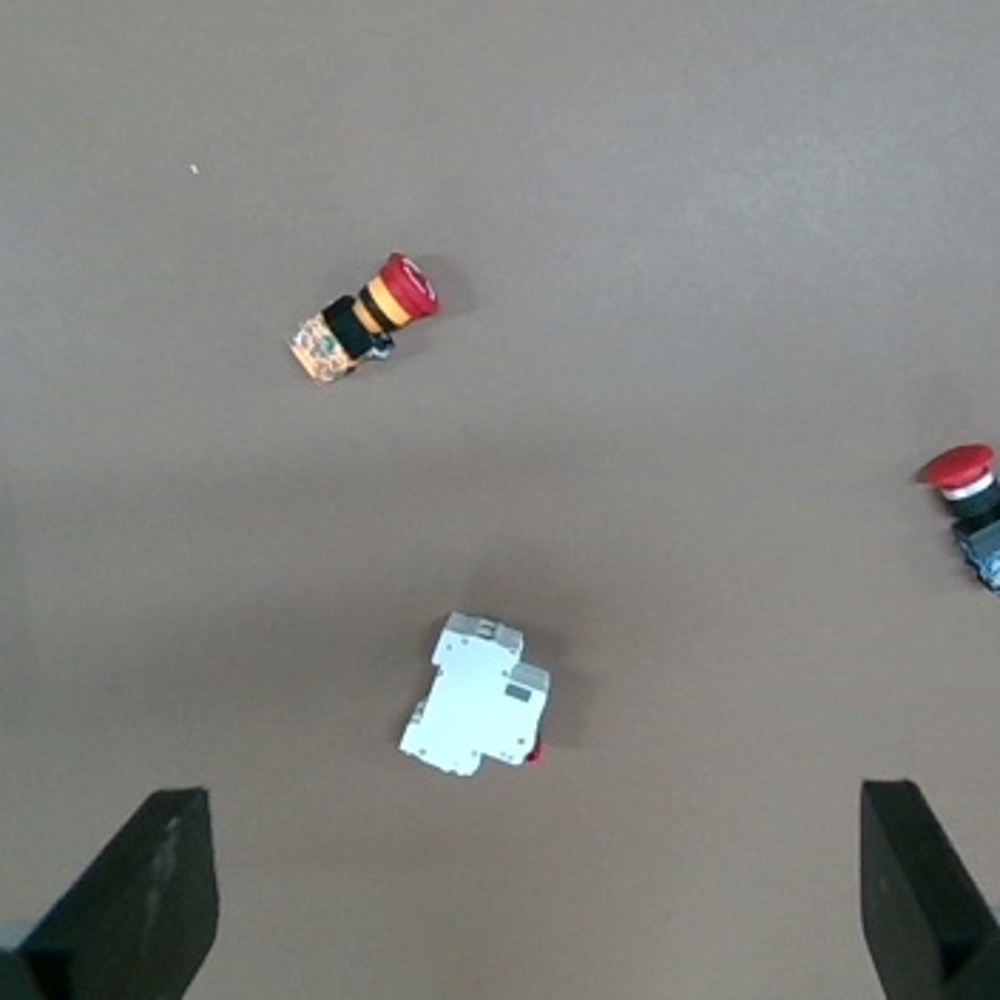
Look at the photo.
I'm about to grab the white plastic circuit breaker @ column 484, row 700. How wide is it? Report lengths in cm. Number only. 6.0
